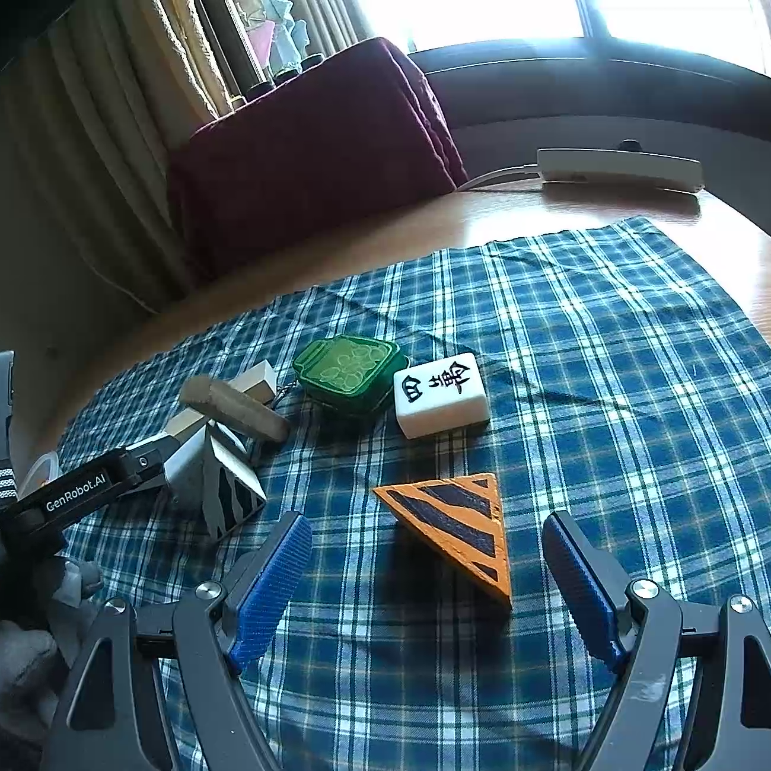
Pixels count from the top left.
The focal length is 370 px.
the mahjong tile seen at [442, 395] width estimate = 1.5 inches
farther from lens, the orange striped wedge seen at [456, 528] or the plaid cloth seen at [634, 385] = the plaid cloth
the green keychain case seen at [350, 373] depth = 6.9 inches
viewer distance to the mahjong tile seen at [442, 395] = 6.1 inches
